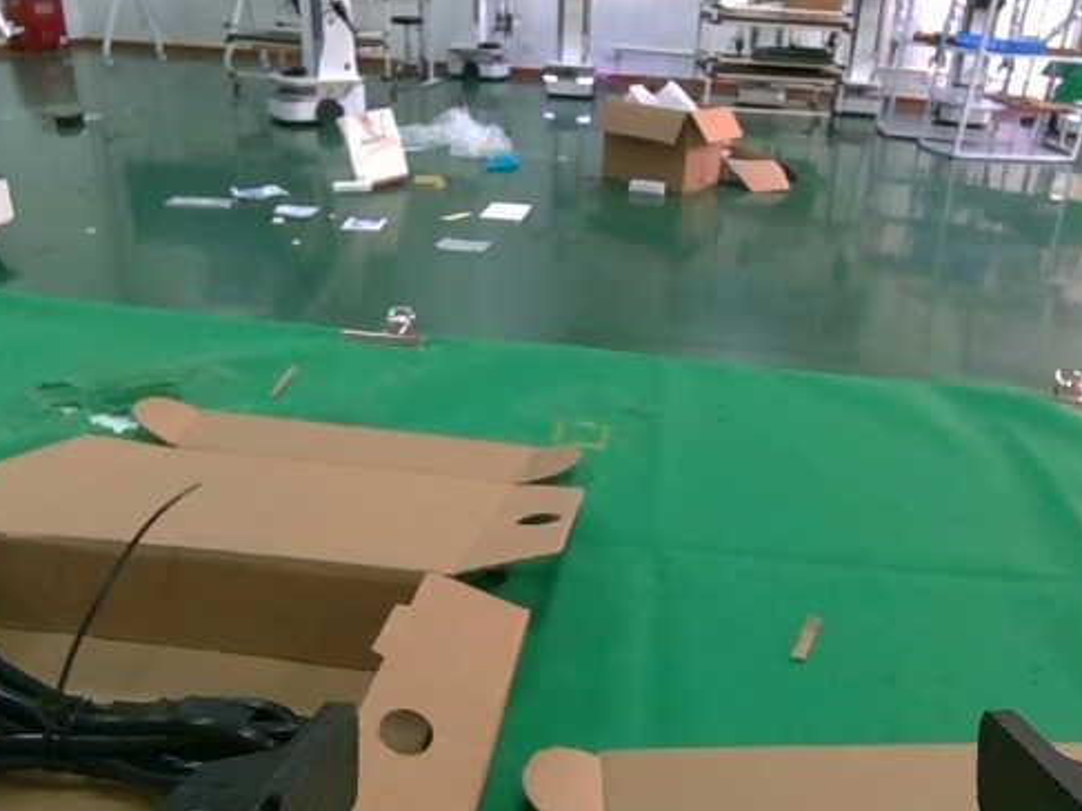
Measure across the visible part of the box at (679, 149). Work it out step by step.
True size: about 56.3 cm
Edges: (604, 142), (722, 153)
Size in pixels = sqrt((722 - 604)^2 + (153 - 142)^2) = 119 px
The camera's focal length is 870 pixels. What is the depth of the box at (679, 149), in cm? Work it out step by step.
Depth = focal length * true size / size in pixels = 870 * 56.3 / 119 = 411.6 cm
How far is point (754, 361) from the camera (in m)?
2.587
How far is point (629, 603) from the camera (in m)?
0.469
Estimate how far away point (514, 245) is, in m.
3.315
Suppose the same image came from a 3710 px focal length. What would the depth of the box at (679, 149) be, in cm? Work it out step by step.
Depth = focal length * true size / size in pixels = 3710 * 56.3 / 119 = 1755.2 cm
